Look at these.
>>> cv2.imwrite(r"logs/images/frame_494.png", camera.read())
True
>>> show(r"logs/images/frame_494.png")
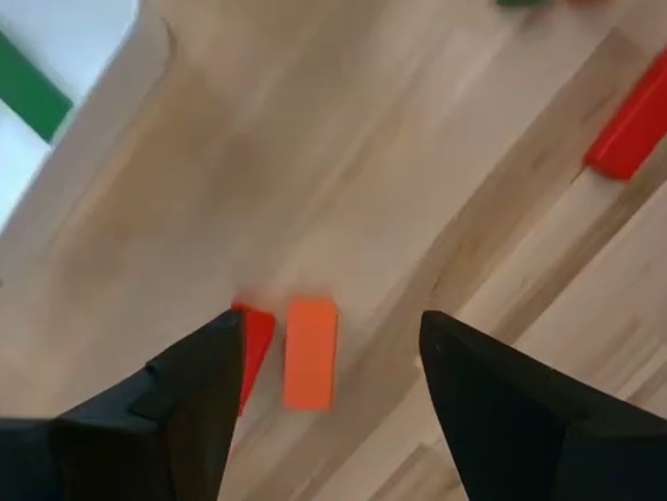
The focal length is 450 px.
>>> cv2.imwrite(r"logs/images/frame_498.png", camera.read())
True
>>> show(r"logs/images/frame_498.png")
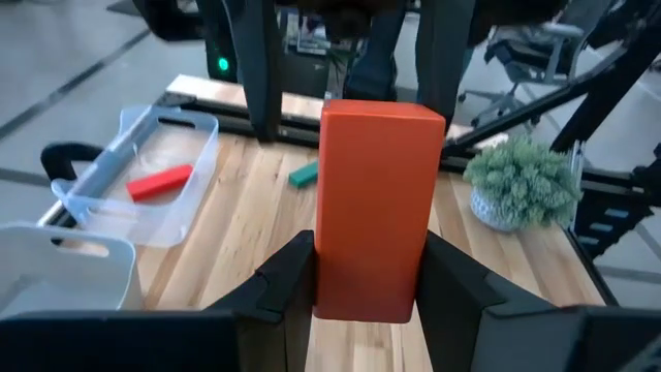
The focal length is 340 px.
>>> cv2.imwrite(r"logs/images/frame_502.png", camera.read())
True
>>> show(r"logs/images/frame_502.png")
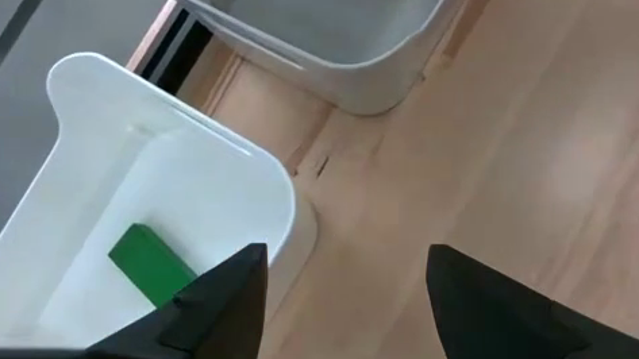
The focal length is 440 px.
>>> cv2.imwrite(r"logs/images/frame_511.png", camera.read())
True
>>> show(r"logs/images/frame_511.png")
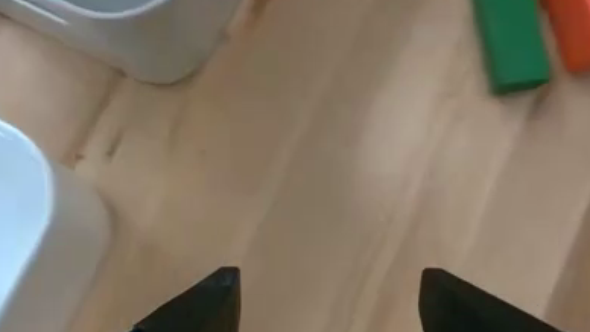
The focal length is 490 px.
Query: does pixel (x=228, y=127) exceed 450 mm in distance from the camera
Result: no
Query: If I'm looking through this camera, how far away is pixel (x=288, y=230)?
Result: Depth: 216 mm.
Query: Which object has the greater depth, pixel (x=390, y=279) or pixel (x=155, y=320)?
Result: The more distant is pixel (x=390, y=279).
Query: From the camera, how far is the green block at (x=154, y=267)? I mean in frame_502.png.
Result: That's 237 mm.
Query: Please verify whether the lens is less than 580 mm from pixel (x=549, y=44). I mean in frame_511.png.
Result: yes
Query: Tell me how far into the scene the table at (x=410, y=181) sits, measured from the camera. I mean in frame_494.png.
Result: It's 273 mm away.
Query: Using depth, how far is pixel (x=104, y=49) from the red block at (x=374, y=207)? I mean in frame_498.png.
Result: Approximately 3349 mm.
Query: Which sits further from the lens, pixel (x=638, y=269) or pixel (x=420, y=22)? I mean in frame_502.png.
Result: Pixel (x=420, y=22) is deeper.
